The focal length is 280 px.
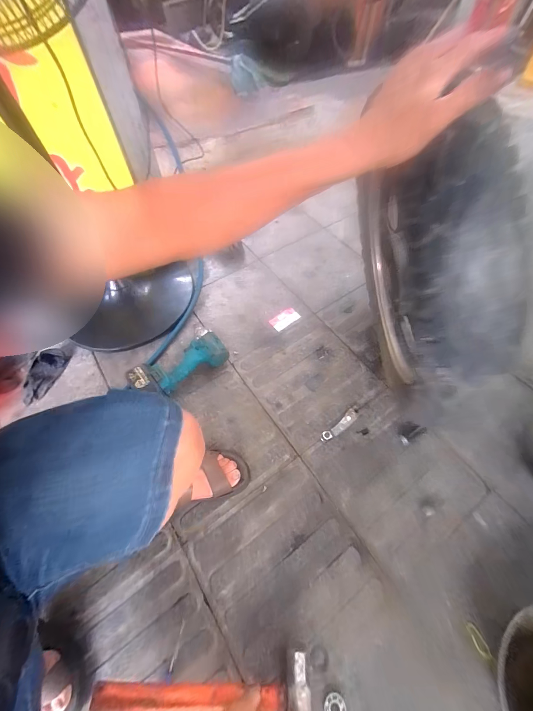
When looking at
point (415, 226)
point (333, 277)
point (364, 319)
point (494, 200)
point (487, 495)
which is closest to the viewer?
point (494, 200)

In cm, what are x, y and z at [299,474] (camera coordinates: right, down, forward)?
(7.3, 26.7, 62.3)

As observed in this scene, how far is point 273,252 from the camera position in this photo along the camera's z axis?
0.968 m

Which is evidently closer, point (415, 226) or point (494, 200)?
point (494, 200)

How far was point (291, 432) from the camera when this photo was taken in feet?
2.195

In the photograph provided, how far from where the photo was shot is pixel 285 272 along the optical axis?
36.40 inches

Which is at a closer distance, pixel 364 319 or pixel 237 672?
pixel 237 672

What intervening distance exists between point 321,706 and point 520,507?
533 millimetres

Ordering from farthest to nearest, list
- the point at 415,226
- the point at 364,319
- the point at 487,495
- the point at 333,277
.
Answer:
the point at 333,277, the point at 364,319, the point at 487,495, the point at 415,226

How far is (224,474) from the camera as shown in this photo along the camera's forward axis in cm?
58.4

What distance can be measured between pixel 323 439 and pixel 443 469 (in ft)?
0.885

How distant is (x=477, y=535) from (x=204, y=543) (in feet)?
1.796

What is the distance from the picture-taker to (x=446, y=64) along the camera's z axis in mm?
254

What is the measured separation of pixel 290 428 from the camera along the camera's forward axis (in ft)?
2.209

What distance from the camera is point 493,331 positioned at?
28.6cm

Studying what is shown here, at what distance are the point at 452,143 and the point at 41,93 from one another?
86.2 centimetres

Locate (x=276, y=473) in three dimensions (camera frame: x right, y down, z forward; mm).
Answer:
(22, 266, 625)

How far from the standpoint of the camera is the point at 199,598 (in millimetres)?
519

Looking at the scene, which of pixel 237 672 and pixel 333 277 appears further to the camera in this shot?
pixel 333 277

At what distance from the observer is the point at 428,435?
2.159ft

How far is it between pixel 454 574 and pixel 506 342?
0.504 meters

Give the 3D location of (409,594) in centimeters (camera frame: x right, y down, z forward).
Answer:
(26.5, 44.3, 51.3)

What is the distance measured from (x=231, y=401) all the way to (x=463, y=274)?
558 millimetres
